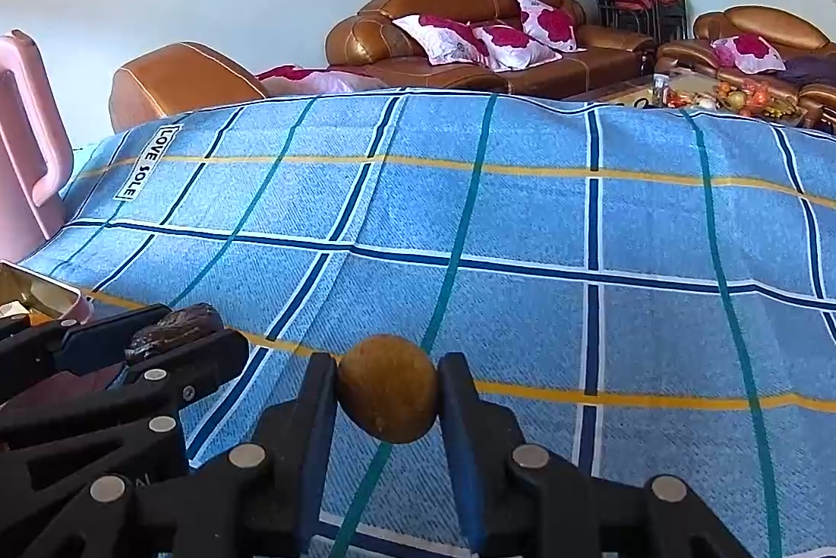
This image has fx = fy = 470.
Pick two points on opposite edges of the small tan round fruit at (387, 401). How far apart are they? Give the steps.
Real size ≈ 2.7 cm
Opposite edges: (386, 334), (389, 442)
Size in pixels = √((389 − 386)² + (442 − 334)²) = 108 px
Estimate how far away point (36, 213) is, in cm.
36.8
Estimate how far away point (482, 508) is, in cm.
6.7
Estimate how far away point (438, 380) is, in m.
0.109
